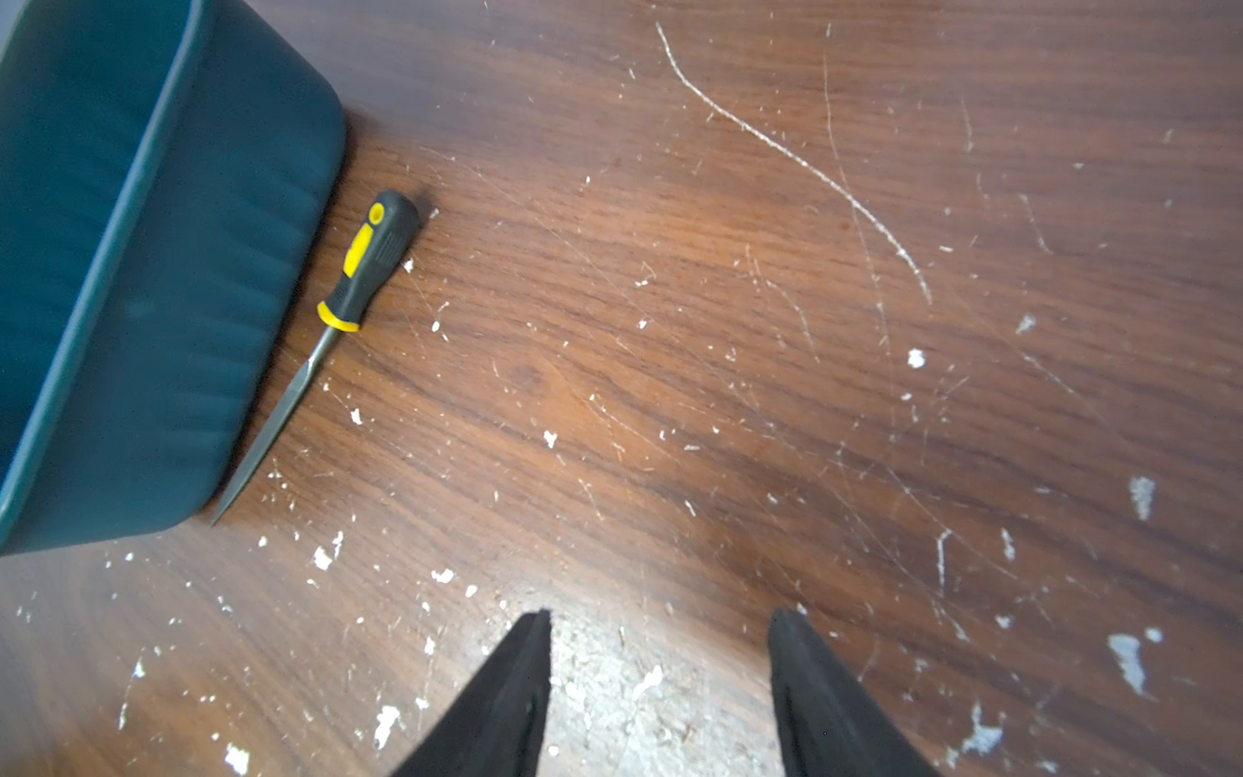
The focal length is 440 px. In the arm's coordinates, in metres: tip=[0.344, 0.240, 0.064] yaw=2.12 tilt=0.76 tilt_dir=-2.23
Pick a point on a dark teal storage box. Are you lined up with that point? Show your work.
Dark teal storage box: at (175, 125)
Going straight down, the gripper lands at: (700, 600)
Error right in the picture ≈ -0.175 m
Error up in the picture ≈ 0.149 m
Picture right, in the arm's axes = (cos(yaw), sin(yaw)) = (cos(2.12), sin(2.12)) = (-0.522, 0.853)
Picture up, in the arm's axes = (-sin(yaw), cos(yaw)) = (-0.853, -0.522)
Move = error right · picture right + error up · picture up = -0.175 · (-0.522, 0.853) + 0.149 · (-0.853, -0.522) = (-0.036, -0.227) m
Target = tip + move = (0.344, 0.240) + (-0.036, -0.227) = (0.308, 0.013) m
Length of the move = √((-0.036)² + (-0.227)²) = 0.230 m
Lined up (within 0.02 m)? 0.230 ≥ 0.02, so no
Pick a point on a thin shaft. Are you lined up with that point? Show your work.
Thin shaft: at (300, 384)
Going straight down, the gripper lands at: (700, 600)
Error right in the picture ≈ -0.192 m
Error up in the picture ≈ 0.077 m
Picture right, in the arm's axes = (cos(yaw), sin(yaw)) = (cos(2.12), sin(2.12)) = (-0.522, 0.853)
Picture up, in the arm's axes = (-sin(yaw), cos(yaw)) = (-0.853, -0.522)
Move = error right · picture right + error up · picture up = -0.192 · (-0.522, 0.853) + 0.077 · (-0.853, -0.522) = (0.035, -0.204) m
Target = tip + move = (0.344, 0.240) + (0.035, -0.204) = (0.379, 0.036) m
Length of the move = √(0.035² + (-0.204)²) = 0.207 m
Lined up (within 0.02 m)? 0.207 ≥ 0.02, so no
